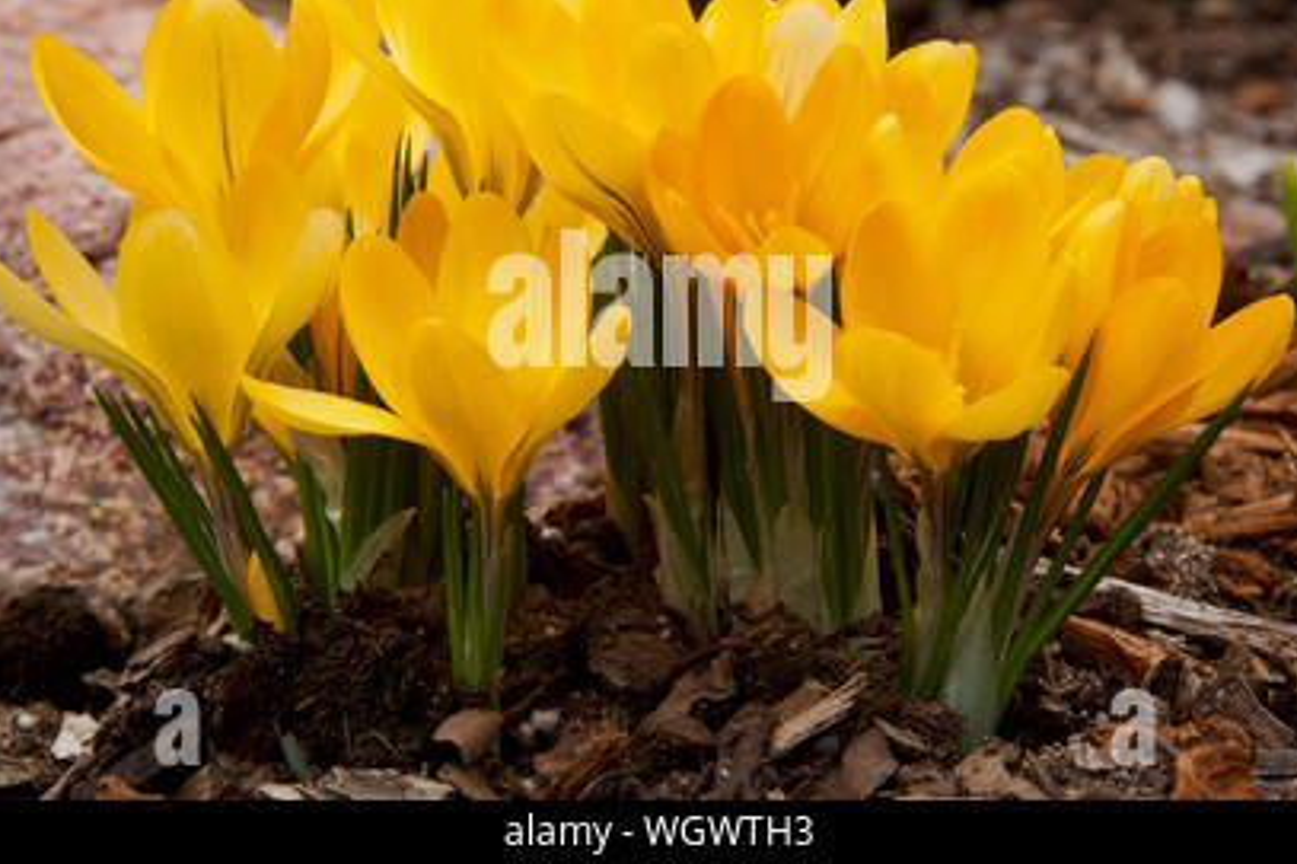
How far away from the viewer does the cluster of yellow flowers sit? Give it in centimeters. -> about 42.2 centimetres
